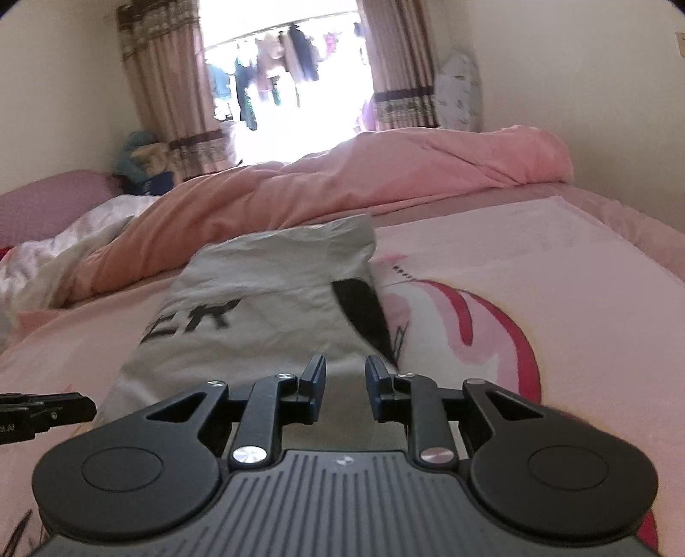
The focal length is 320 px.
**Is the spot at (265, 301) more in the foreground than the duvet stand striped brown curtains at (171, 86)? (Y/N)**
Y

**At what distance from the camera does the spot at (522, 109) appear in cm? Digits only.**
143.3

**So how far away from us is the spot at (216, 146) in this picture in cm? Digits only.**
203.4

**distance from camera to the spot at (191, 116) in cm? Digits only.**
190.2

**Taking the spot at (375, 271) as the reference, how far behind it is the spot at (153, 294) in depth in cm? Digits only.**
11.7

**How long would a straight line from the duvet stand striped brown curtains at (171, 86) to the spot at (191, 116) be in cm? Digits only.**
36.3

